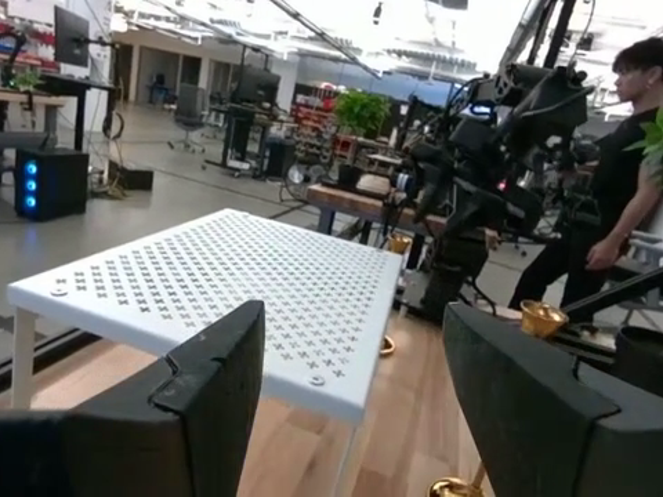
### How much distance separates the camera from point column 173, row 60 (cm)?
Approx. 458.7 centimetres

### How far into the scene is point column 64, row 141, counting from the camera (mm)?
Approx. 3584 millimetres

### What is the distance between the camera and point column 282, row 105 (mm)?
Approx. 4608 millimetres

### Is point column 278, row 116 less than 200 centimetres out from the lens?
No

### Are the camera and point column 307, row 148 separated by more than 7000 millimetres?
No

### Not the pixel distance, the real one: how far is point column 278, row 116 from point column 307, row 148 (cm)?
Approx. 44.2 centimetres

